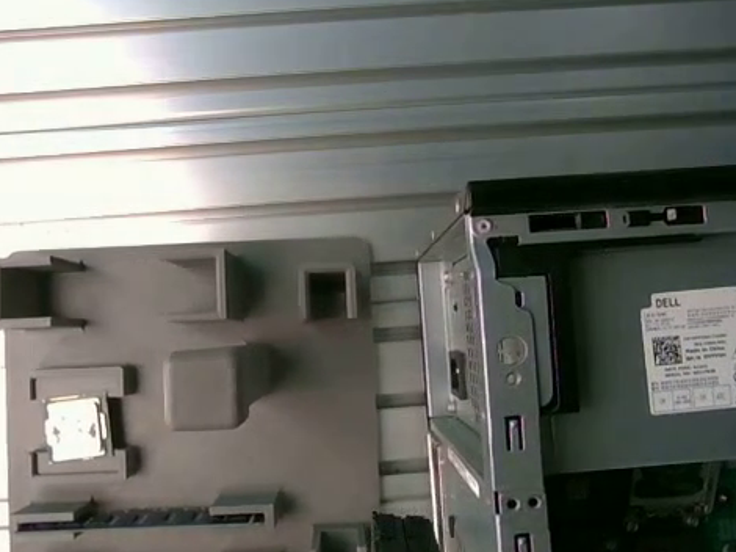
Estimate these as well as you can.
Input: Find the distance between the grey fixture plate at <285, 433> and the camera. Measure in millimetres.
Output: Looks like 363 millimetres.
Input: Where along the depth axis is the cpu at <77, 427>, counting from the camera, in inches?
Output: Roughly 13.6 inches from the viewpoint.
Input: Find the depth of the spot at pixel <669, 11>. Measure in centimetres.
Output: I'd say 39.4 centimetres.
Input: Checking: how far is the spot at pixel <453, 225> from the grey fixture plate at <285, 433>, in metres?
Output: Estimated: 0.185 metres.
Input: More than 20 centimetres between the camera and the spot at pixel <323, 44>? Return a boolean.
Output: true
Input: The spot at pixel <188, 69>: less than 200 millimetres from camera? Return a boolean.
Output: false
